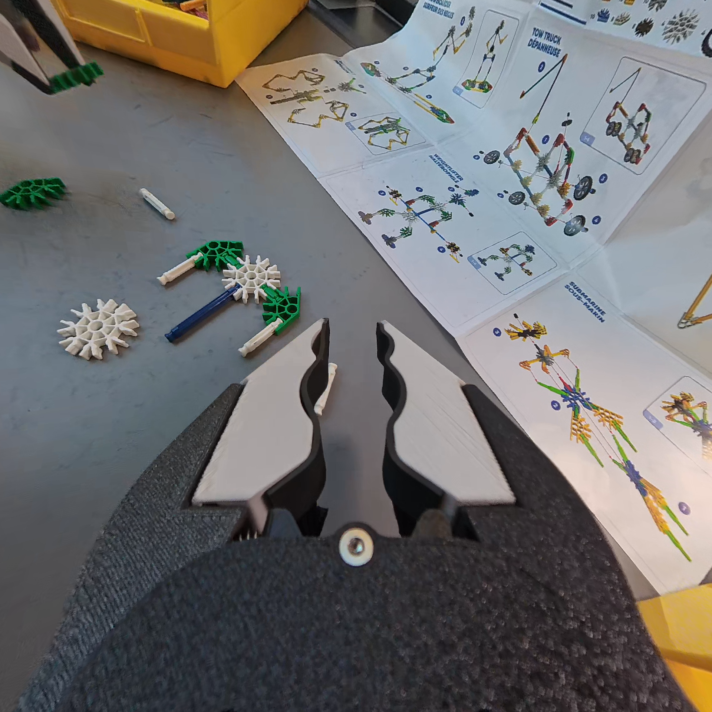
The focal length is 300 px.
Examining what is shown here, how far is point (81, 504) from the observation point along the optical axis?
14.0cm

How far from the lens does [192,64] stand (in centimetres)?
28.3

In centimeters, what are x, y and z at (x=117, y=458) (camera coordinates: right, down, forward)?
(-12.0, 5.1, 15.0)

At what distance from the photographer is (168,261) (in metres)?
0.205

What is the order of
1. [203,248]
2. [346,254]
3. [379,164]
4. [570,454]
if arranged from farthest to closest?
1. [379,164]
2. [346,254]
3. [203,248]
4. [570,454]

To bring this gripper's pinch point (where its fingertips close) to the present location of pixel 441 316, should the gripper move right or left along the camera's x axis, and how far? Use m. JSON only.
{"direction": "right", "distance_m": 0.062}

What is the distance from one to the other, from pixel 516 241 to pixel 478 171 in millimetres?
94

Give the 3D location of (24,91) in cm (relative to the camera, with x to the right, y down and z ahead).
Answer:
(-28.6, -22.8, 25.7)

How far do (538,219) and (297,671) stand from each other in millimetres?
344

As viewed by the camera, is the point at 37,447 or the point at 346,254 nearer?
the point at 37,447

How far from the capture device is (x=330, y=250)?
0.231 m

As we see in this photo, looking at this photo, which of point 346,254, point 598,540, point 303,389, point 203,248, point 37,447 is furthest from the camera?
point 346,254

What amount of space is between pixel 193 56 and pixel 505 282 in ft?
1.121

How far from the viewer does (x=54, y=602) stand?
4.88 inches

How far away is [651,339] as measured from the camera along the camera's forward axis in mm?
233

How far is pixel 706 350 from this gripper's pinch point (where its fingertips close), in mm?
254

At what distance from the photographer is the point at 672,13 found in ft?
0.594

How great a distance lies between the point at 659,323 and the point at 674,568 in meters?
0.164

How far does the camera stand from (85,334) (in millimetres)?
170

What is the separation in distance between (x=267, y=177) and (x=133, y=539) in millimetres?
277

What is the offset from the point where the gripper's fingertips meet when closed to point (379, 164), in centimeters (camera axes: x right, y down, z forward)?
(2.3, -16.9, 13.4)

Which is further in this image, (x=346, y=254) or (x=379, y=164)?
(x=379, y=164)

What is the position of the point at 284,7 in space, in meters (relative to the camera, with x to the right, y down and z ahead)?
(-0.085, -0.412, 0.353)

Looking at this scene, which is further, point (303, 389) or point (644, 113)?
point (644, 113)

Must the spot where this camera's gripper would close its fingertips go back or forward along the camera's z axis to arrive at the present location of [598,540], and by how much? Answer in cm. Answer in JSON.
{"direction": "back", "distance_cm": 9.6}

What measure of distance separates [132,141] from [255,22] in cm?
19.3

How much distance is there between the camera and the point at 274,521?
5.9 cm
